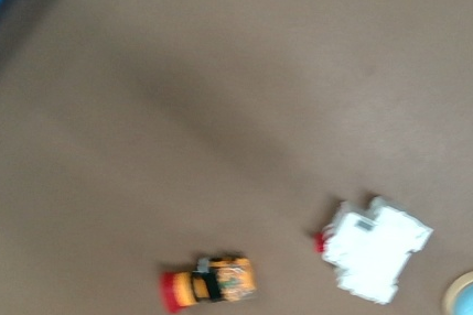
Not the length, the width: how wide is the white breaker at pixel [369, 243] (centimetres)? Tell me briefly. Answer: The real-world width of the white breaker at pixel [369, 243] is close to 6.7 centimeters.
